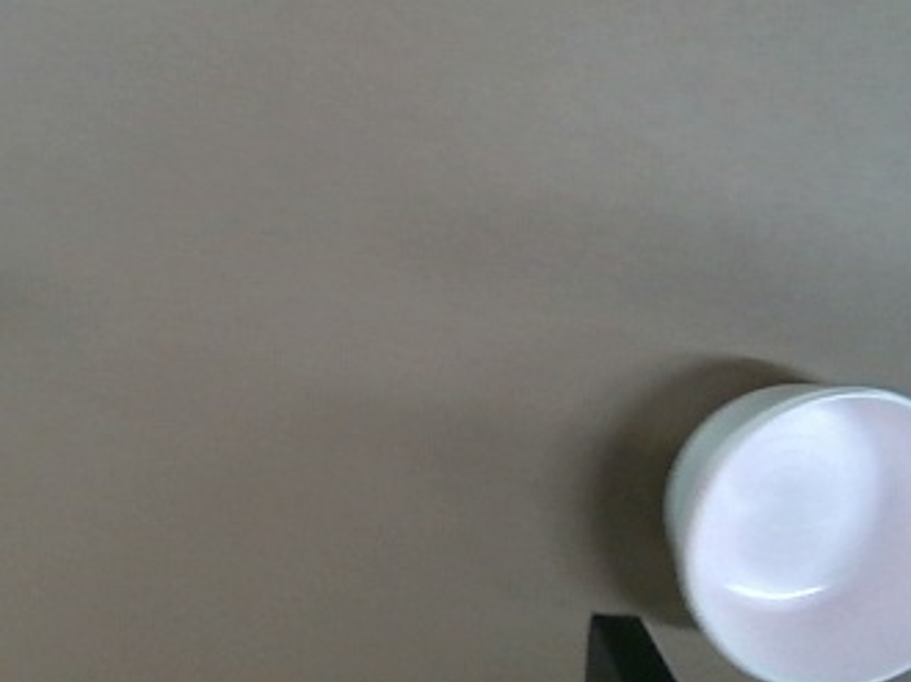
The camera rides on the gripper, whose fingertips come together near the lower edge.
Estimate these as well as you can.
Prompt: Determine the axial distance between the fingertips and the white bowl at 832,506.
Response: 0.260 m

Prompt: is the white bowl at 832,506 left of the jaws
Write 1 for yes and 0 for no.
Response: 0

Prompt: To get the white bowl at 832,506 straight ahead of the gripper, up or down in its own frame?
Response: down

